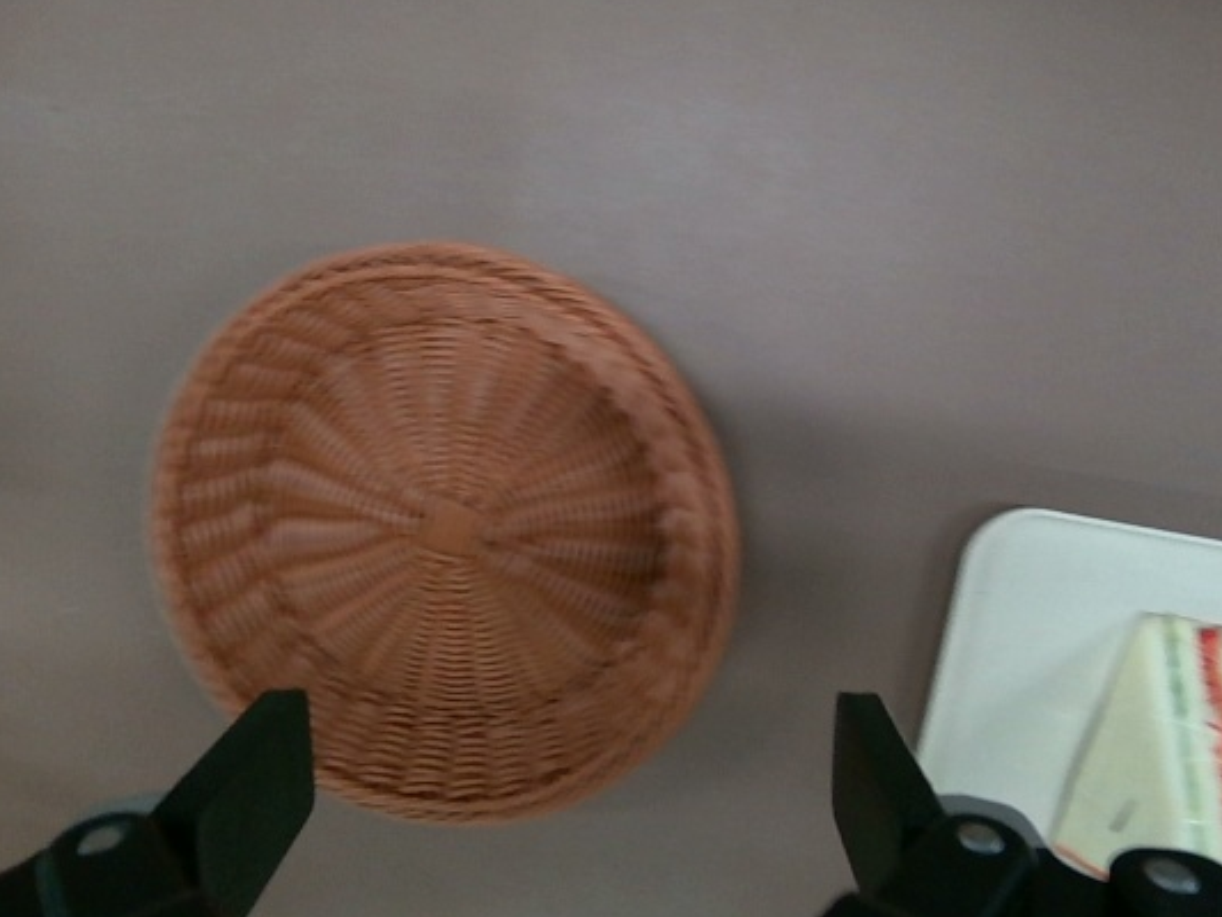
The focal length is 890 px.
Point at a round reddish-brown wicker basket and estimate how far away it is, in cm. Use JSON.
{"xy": [443, 512], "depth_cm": 47.4}
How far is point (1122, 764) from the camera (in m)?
0.445
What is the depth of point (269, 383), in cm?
45.4
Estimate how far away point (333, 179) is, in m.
0.462
